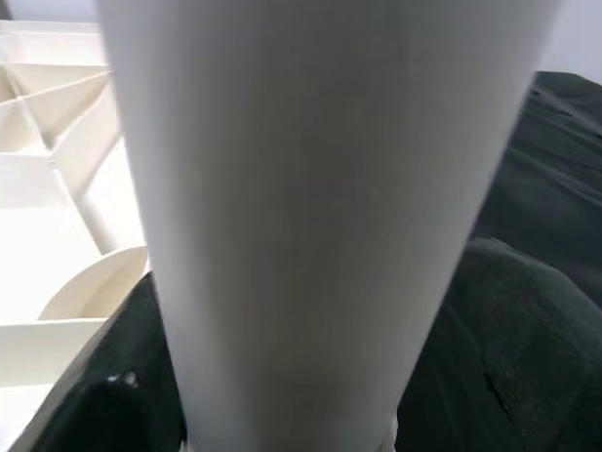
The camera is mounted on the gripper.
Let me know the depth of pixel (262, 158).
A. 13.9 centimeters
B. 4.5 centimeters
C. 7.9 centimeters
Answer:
B
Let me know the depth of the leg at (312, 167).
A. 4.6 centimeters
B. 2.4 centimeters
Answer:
A
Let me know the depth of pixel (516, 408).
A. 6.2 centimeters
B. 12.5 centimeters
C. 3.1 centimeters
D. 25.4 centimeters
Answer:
A
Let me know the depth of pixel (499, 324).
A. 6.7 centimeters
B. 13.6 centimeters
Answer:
A
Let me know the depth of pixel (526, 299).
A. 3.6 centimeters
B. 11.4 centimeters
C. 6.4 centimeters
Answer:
C
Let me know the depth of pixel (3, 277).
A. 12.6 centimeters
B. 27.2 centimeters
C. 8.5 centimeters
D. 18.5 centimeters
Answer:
D
